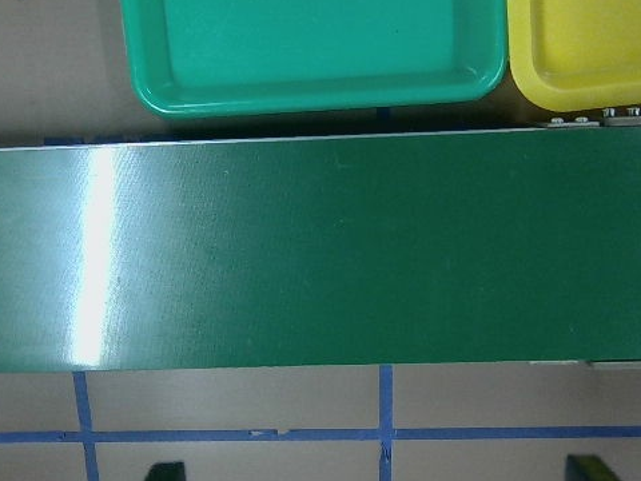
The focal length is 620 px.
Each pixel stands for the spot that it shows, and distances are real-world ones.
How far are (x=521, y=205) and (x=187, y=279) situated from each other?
0.217 m

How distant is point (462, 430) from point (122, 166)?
326 mm

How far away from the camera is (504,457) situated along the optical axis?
1.632 feet

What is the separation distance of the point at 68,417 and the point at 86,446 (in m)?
0.029

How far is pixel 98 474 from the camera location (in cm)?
52.0

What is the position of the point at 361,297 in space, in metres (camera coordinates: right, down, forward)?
(0.026, 0.037, 0.401)

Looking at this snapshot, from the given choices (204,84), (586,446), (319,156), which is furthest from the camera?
(586,446)

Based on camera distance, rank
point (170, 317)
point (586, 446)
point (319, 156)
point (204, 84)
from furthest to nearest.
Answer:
point (586, 446) → point (204, 84) → point (170, 317) → point (319, 156)

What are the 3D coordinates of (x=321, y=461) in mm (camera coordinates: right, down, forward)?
(1, 181, 506)

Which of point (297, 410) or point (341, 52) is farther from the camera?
point (297, 410)

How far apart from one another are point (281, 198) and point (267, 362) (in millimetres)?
111

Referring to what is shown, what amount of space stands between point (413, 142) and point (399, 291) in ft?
0.313

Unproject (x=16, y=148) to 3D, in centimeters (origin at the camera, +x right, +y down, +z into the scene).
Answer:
(-19.1, -5.7, 39.2)

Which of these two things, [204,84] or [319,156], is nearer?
[319,156]

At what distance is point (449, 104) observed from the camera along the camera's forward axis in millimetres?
437

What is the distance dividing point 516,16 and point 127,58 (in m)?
0.257

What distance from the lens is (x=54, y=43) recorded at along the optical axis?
17.47 inches

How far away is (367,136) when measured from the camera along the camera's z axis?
0.379 meters

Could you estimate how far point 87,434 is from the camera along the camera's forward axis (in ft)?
1.677

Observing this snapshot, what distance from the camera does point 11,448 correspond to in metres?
0.519

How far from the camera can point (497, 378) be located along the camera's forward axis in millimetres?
482

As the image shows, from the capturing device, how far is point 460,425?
1.617ft

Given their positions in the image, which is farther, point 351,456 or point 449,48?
point 351,456
